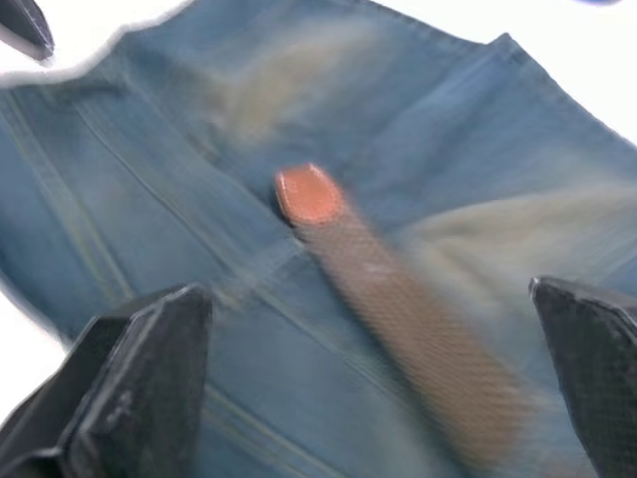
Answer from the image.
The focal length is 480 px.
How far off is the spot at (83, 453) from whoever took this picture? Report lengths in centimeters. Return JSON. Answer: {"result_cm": 5.6}
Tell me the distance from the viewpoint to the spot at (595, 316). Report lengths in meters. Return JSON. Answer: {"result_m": 0.076}
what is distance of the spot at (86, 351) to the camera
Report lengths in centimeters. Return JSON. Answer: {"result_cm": 6.7}
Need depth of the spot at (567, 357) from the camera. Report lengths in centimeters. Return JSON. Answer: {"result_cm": 8.7}
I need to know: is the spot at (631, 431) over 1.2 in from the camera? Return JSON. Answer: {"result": true}
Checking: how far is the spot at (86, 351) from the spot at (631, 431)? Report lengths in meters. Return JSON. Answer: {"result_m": 0.080}
